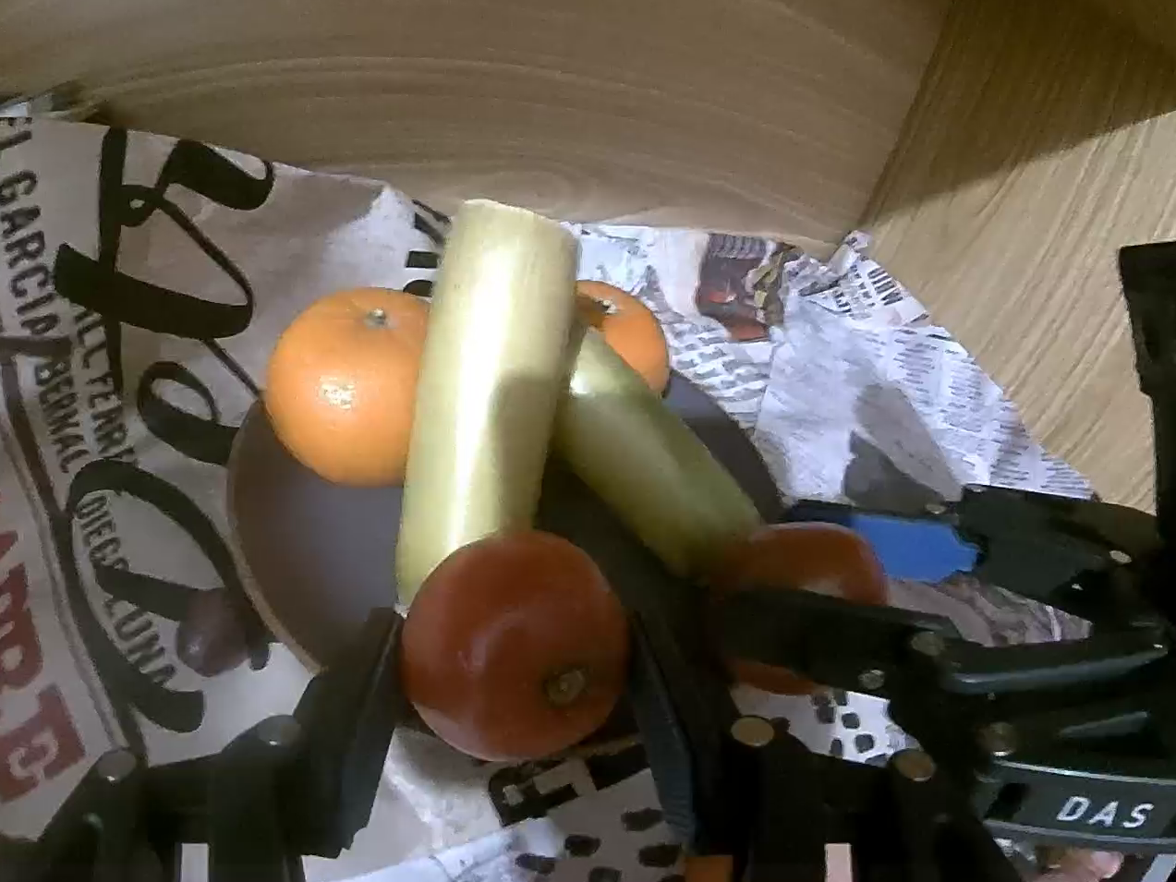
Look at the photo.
| grip width for the red tomato at (512, 644) | 4.4 cm |
| line length the red tomato at (512, 644) to the dark plate at (314, 527) | 9.6 cm |
